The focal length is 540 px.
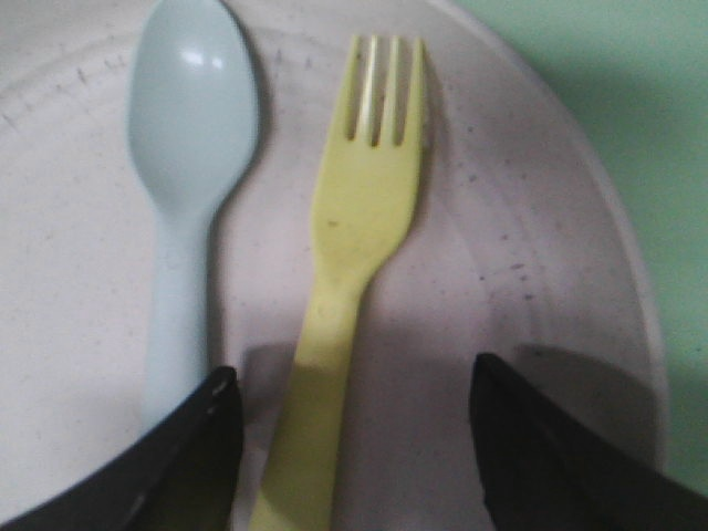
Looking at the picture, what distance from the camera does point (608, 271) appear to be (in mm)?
112

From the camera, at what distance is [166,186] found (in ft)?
0.418

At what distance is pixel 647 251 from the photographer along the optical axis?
13.3 cm

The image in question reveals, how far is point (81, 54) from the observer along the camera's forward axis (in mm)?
138

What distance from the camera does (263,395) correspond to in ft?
0.429

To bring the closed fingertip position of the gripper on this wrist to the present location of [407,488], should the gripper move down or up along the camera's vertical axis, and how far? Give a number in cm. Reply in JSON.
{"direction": "down", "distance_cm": 2.3}

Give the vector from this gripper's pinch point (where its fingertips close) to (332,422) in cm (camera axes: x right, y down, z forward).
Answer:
(-0.7, 0.6, 0.5)

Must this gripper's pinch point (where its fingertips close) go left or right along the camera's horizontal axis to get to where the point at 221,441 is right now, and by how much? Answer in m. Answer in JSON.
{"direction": "left", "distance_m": 0.025}

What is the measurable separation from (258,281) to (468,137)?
0.062 meters

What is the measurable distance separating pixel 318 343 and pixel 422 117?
5.8cm

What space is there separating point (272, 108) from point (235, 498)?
0.292 feet

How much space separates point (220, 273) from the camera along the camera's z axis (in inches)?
5.27

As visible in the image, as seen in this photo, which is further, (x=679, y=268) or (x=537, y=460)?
(x=679, y=268)

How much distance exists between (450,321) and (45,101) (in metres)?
0.115

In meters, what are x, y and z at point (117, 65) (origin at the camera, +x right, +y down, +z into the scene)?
(-0.058, -0.046, 0.137)

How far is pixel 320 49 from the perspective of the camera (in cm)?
13.6

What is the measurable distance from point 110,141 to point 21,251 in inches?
1.38

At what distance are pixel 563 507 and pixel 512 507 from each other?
2.4cm

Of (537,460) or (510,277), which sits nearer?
(537,460)

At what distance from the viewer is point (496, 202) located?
0.132 metres

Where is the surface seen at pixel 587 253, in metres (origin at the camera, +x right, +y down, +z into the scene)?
(0.050, 0.000, 0.116)

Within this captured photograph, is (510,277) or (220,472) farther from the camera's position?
(510,277)

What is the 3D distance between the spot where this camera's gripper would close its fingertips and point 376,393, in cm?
1.4

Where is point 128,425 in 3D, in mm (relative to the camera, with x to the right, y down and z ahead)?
(-53, 41, 131)

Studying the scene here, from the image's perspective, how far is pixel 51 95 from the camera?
0.456ft
